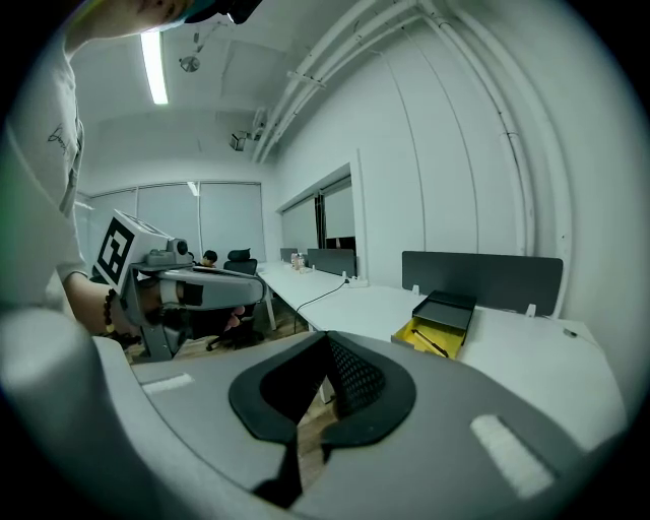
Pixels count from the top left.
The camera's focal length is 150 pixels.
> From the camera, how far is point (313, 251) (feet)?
5.8 feet
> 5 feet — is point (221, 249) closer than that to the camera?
No
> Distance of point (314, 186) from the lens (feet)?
5.8 feet
